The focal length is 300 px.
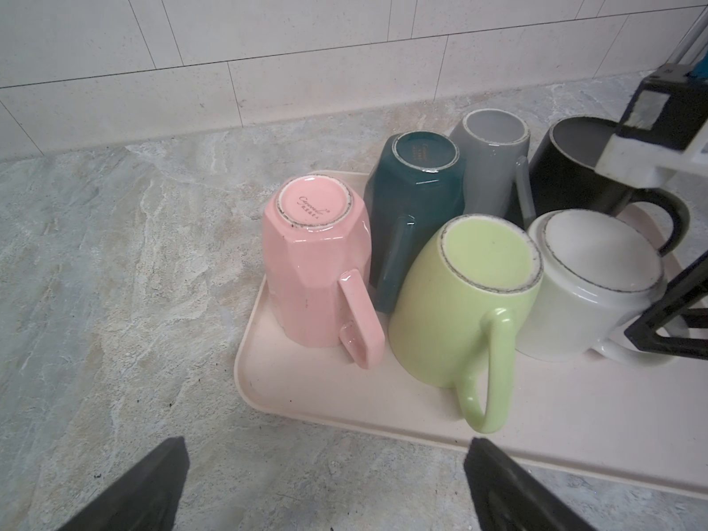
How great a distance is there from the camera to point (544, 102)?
51.8 centimetres

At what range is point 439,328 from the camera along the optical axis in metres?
0.19

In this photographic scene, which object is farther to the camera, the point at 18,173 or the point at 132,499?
the point at 18,173

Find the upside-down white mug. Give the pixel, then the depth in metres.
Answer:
(596, 286), 0.197 metres

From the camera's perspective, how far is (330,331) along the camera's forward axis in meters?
0.23

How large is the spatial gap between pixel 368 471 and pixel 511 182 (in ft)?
0.80

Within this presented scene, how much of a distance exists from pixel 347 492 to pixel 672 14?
83.3cm

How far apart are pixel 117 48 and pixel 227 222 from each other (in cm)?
27.5

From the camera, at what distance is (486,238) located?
186mm

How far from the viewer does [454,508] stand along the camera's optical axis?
19.0 centimetres

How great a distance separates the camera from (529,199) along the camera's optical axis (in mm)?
274

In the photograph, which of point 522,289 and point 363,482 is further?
point 363,482

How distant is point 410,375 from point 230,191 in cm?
29.0

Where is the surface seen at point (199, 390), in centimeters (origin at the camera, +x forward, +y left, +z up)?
(22.1, 12.4, -9.3)

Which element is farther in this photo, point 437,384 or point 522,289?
point 437,384

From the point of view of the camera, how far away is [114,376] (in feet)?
0.73

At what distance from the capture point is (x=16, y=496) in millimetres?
171

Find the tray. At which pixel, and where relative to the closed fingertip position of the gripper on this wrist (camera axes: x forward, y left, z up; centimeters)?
[559,414], offset (13.8, -16.0, -4.8)

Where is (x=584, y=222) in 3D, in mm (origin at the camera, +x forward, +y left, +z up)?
(231, -163, 27)
